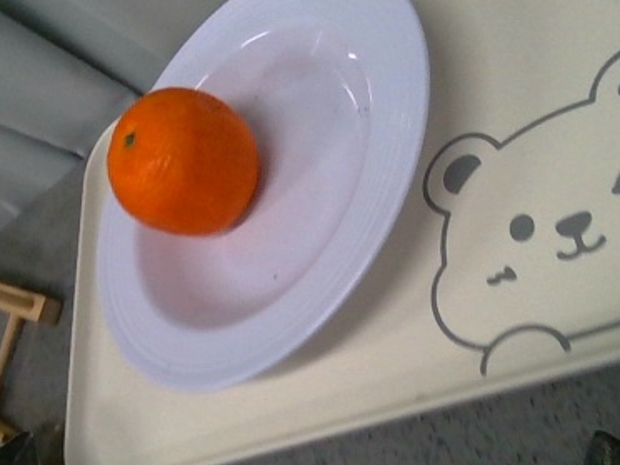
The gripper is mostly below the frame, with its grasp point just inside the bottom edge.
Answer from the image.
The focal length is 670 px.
Tell the distance of the fingers tips to the pale plate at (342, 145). Give it in inches. Reply in plain English.
Distance from the fingertips to the pale plate: 9.6 in.
How far should I advance the hand so its fingertips are level with the beige bear tray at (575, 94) in inches? Reply in plain English.
The axial distance from the jaws to the beige bear tray is 6.7 in.
tcp to the orange along the approach axis, how far
Give it in inches. Reply in plain English.
Along where the gripper points, the separation between its tips and the orange is 9.1 in.
What lateral offset do the fingertips have to make up to be aligned with the orange in inches? Reply in plain English.
The lateral shift required before the jaws line up with the orange is 1.5 in left.
What vertical offset, in the gripper frame, lies between the beige bear tray and the gripper's approach axis in inches? Reply in plain English.
The up/down offset of the beige bear tray from the tool axis, in the gripper frame, is 0.6 in up.
How far left/right must the TCP travel to sit in line with the beige bear tray in inches? Reply in plain English.
In the left-right direction, the beige bear tray is displaced from the claw by 4.4 in right.
